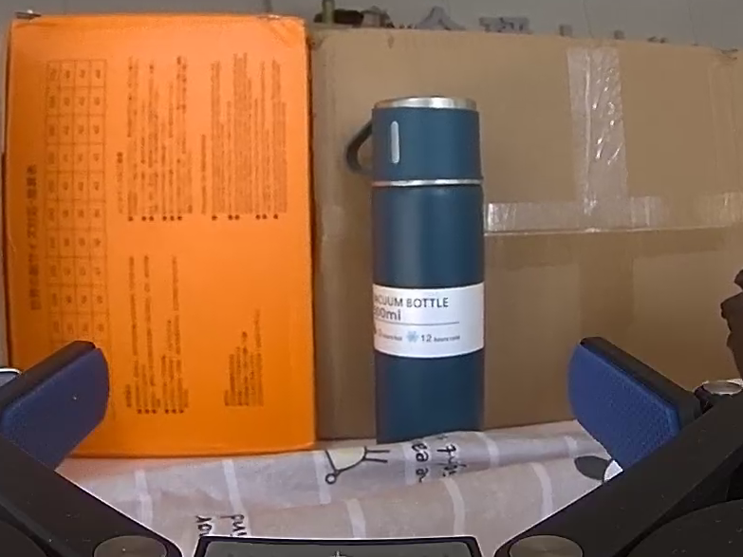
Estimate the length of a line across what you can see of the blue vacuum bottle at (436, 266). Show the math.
Actual span ≈ 6.0 cm
Endpoints: (374, 271), (483, 264)
Apparent span = sqrt((483 - 374)^2 + (271 - 264)^2) = 109 px
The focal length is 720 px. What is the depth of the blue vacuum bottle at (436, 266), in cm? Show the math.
Depth = focal length * actual span / apparent span = 720 * 6.0 / 109 = 39.6 cm
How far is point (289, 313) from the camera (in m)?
0.425
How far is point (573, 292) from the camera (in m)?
0.473
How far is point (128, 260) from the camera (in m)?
0.415
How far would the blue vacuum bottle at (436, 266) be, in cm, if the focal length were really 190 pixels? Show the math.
Depth = focal length * actual span / apparent span = 190 * 6.0 / 109 = 10.5 cm
